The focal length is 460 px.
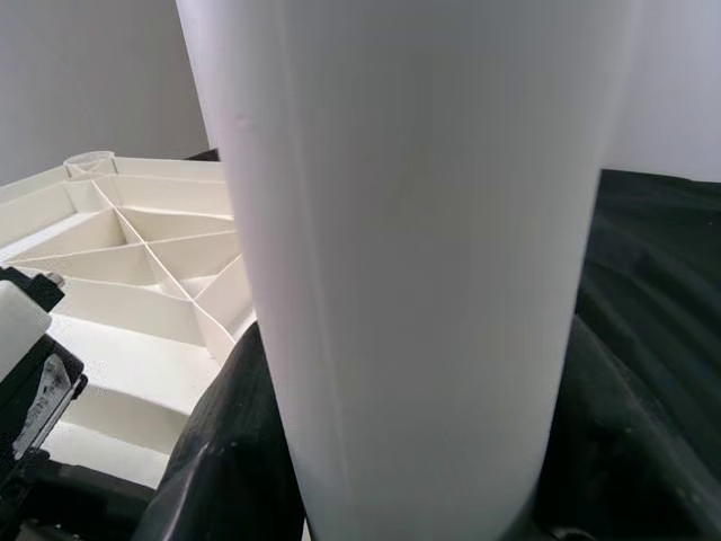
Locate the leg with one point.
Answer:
(417,272)

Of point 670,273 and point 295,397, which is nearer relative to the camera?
point 295,397

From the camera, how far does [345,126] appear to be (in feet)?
0.15

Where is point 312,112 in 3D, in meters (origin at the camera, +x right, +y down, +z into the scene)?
(-0.005, -0.015, 0.045)

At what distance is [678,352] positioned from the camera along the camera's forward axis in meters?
0.24

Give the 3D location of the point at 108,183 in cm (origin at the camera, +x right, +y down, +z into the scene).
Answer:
(-24.8, -8.1, 44.6)

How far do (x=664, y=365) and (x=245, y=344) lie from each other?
23.9 centimetres

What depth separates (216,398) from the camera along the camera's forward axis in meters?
0.06

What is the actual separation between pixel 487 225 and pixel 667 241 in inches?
14.55

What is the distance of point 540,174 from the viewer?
0.05 meters

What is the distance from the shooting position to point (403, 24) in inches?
1.59

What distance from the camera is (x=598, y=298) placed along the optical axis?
0.28 metres

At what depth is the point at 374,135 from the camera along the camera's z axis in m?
0.04

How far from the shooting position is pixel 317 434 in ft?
0.18

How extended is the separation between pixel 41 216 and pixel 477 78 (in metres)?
0.48

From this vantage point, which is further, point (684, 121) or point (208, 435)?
point (684, 121)

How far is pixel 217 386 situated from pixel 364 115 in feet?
0.14

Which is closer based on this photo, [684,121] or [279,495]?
[279,495]
